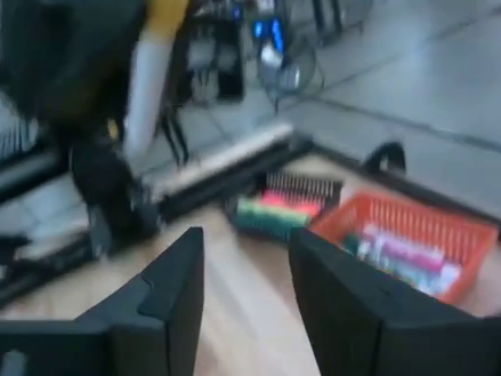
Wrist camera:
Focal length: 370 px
how much distance between gripper fingers and the orange basket @ 459,236
Answer in centimetres.
Approximately 35.6 centimetres
